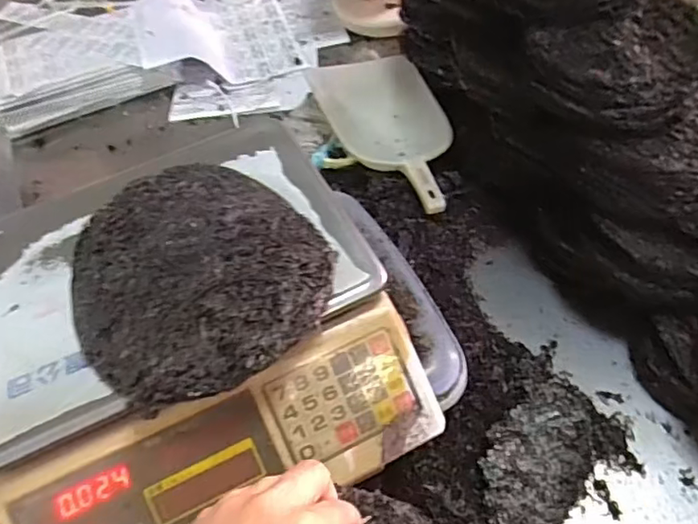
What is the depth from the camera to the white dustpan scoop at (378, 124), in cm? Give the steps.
Edges: (306, 70), (442, 211)
Real size across the view ≈ 30.5 cm
Size in the image = √((442 − 306)² + (211 − 70)²) = 196 px
Focal length ≈ 570 px
Depth = focal length × real size / size in the image = 570 × 30.5 / 196 = 88.7 cm
